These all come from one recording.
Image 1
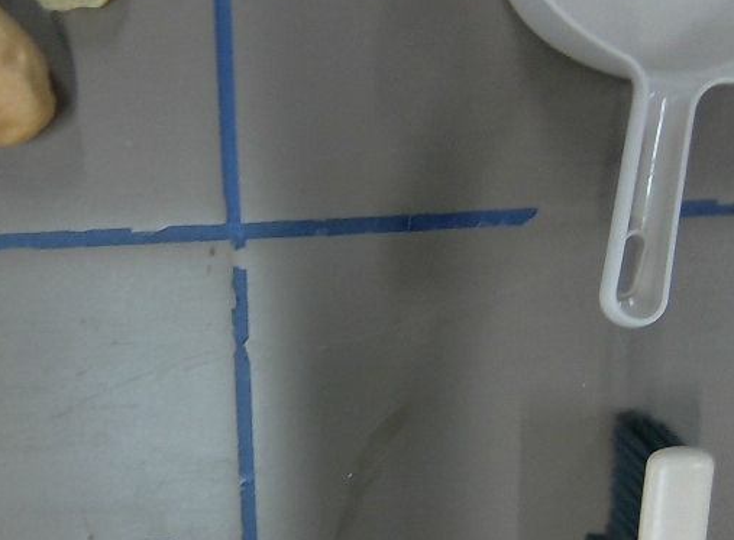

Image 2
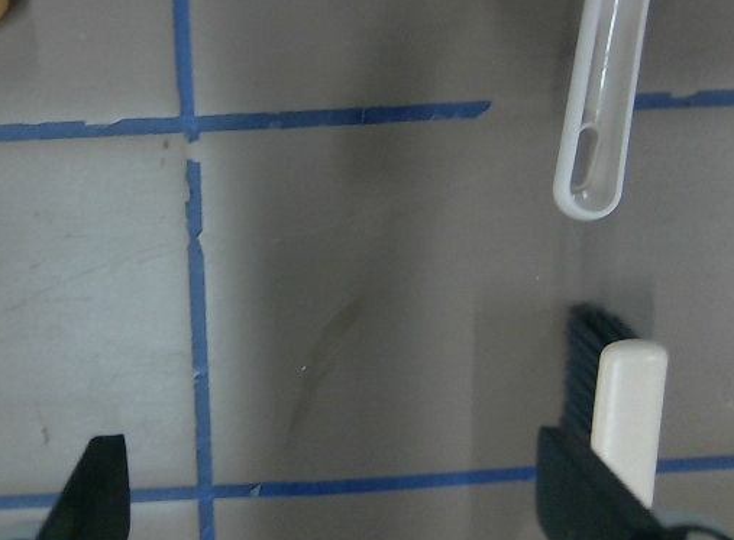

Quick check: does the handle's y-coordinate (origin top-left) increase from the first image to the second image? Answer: no
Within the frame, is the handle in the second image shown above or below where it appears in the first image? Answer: above
